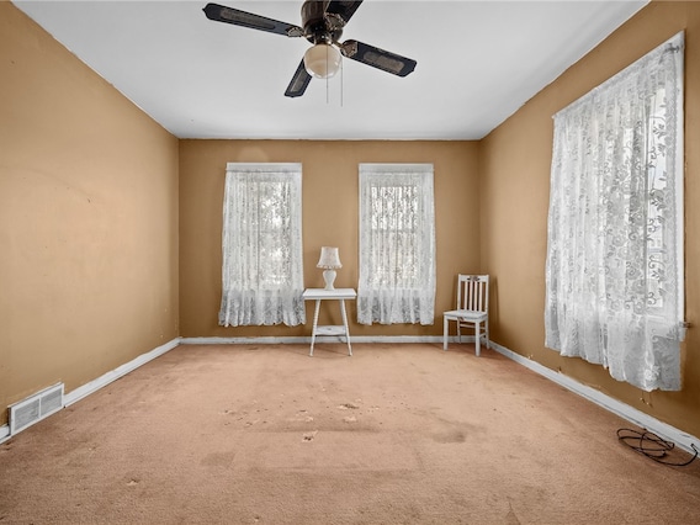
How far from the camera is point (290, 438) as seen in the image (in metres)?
1.97

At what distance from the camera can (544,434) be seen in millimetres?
2070

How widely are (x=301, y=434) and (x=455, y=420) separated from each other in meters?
0.98

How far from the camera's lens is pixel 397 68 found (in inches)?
79.6

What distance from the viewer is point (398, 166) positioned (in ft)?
14.3

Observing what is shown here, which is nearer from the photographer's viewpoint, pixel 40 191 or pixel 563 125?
pixel 40 191

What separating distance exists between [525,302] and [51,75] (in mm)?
4284

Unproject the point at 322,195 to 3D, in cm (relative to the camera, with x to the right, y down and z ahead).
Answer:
(-36, -85, 435)

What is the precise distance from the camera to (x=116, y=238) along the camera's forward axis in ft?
9.82

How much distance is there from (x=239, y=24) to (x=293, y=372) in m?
2.66

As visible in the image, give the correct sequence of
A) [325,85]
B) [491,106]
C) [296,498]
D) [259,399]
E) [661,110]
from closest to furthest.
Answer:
[296,498] → [661,110] → [259,399] → [325,85] → [491,106]

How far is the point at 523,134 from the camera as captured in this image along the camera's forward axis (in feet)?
11.6

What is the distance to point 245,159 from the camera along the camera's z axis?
4.26 metres

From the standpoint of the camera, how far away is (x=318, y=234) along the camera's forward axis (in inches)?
171

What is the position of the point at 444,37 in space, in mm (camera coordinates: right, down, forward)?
(644, -1557, 2428)

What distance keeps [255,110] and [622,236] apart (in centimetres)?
322

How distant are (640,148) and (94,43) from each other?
11.9 ft

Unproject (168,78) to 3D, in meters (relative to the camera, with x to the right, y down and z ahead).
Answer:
(-1.54, -1.56, 2.84)

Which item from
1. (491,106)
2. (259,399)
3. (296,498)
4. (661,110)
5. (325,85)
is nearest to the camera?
(296,498)

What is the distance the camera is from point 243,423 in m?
2.14

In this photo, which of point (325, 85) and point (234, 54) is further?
point (325, 85)

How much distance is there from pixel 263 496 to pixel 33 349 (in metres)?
1.82

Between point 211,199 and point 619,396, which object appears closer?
point 619,396
